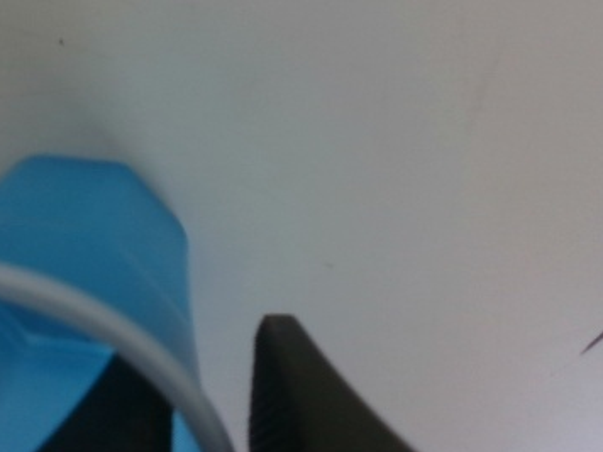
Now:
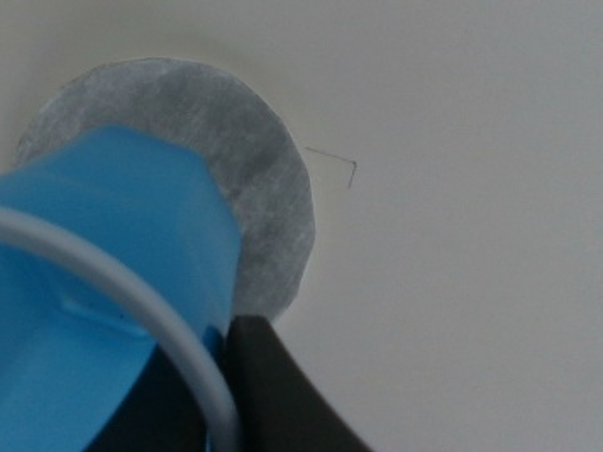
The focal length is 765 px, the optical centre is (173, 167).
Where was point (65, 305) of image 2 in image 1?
moved
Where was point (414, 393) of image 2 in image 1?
out of view
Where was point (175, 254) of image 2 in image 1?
moved
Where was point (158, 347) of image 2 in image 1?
on the gripper
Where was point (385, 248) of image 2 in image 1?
out of view
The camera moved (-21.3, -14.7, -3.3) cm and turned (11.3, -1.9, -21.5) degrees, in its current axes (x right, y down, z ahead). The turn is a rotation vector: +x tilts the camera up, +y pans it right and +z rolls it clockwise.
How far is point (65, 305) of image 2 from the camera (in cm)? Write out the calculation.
Match in image 1: it moved, so can't triangulate
Depth ≈ 18.4 cm
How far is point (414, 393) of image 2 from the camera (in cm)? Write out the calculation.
Match in image 1: out of view, so can't triangulate
Depth ≈ 22.0 cm
